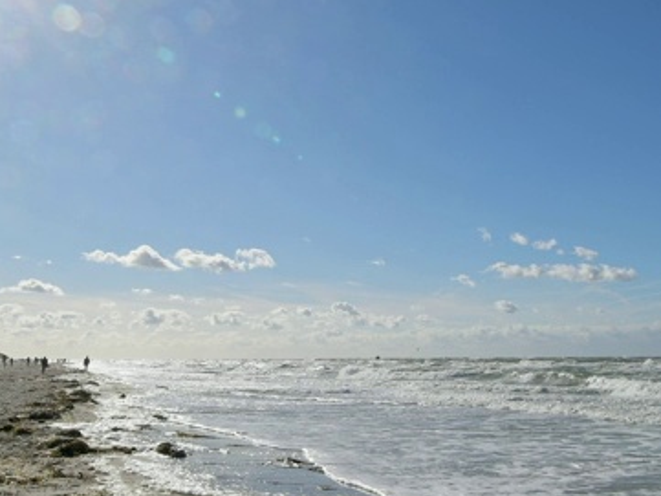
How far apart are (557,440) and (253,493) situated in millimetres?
10249

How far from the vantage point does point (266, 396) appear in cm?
4193

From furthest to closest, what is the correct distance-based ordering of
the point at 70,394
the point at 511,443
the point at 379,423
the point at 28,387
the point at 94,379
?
the point at 94,379, the point at 28,387, the point at 70,394, the point at 379,423, the point at 511,443

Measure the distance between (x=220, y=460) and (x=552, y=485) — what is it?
6880 millimetres

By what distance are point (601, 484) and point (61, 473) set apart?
898 cm

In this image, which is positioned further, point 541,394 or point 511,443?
point 541,394

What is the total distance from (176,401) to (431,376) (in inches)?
1266

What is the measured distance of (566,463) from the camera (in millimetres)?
15094

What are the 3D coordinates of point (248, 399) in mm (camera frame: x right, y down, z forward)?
(-4103, 7724, 38528)

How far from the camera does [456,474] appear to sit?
14031mm

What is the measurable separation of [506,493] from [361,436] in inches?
363

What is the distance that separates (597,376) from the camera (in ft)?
159

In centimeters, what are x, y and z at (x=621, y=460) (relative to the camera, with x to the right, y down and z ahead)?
(616, 450, 1540)

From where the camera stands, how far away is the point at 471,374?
2482 inches

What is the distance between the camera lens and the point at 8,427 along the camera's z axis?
62.2 ft

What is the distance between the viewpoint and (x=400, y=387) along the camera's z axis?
170 feet

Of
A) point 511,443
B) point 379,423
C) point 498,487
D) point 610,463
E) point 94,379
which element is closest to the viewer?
point 498,487

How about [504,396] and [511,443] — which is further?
[504,396]

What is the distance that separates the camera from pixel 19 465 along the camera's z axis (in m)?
12.9

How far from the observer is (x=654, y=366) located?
55.7 metres

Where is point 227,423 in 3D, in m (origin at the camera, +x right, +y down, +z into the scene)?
(-3.35, 5.84, 25.27)

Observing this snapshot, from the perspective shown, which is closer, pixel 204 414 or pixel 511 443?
pixel 511 443

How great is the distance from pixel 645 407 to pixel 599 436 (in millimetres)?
10839
